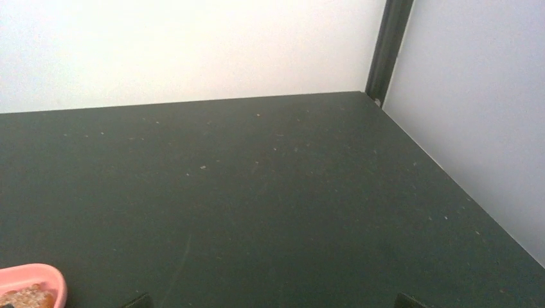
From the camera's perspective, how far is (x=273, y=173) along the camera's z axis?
315mm

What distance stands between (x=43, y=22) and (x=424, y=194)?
0.537 metres

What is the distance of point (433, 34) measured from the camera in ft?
1.280

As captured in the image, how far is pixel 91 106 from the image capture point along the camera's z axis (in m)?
0.463

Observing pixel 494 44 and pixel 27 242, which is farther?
pixel 494 44

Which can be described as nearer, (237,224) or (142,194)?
(237,224)

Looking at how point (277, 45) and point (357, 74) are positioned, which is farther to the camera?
point (357, 74)

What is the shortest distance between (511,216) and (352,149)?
182 millimetres

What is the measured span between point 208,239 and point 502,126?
1.085 feet

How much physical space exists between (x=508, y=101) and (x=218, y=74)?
39.2 cm

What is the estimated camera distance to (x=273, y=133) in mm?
382

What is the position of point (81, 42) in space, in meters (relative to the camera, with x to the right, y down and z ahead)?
(-0.276, -0.166, 0.404)

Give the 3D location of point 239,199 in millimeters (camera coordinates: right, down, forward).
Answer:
(-30, 45, 280)

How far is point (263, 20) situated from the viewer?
16.97 inches

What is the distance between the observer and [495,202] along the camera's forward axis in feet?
1.032

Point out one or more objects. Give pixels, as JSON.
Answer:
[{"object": "cookie", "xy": [24, 298]}]

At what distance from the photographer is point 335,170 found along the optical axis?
0.322 meters

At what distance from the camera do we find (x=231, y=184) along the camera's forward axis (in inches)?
11.75
